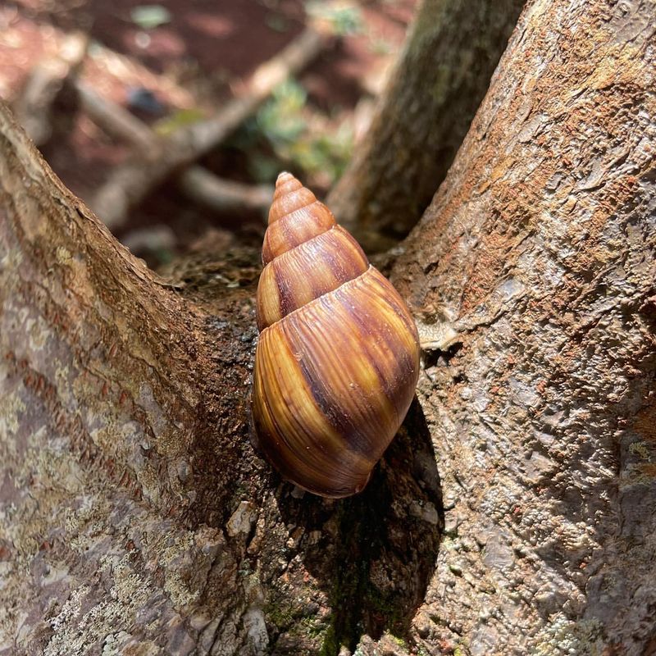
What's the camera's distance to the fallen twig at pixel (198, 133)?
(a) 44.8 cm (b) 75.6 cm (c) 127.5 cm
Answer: a
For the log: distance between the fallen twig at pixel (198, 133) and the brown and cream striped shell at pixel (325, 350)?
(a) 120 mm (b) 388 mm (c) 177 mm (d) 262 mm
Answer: d
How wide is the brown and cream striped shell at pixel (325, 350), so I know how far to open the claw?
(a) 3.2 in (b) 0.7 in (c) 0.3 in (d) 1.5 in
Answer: d
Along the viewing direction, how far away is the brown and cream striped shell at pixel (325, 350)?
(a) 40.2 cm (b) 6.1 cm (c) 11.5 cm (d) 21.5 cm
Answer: d
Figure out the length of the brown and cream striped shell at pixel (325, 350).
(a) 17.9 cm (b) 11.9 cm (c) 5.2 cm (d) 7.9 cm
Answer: d
